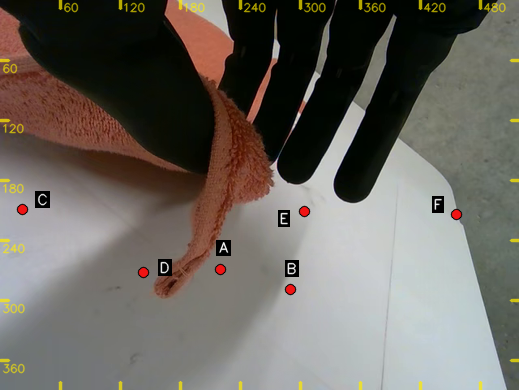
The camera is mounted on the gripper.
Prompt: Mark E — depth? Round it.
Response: Mark E appears at a camera distance of 11 inches.

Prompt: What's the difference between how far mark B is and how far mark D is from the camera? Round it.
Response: With mark D set to zero depth, mark B sits at 2 inches.

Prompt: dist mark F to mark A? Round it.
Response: distance from mark F to mark A is roughly 17 inches

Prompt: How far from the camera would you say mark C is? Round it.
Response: The camera is separated from mark C by 6 inches.

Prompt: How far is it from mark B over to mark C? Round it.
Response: In the real scene, mark B and mark C are separated by 6 inches, point to point.

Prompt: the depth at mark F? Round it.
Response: The distance between the lens and mark F is 19 inches.

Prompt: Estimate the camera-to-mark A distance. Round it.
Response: From where the picture was taken, mark A is about 8 inches away.

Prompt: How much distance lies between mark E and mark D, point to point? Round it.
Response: Straight-line distance, mark E to mark D: 6 inches.

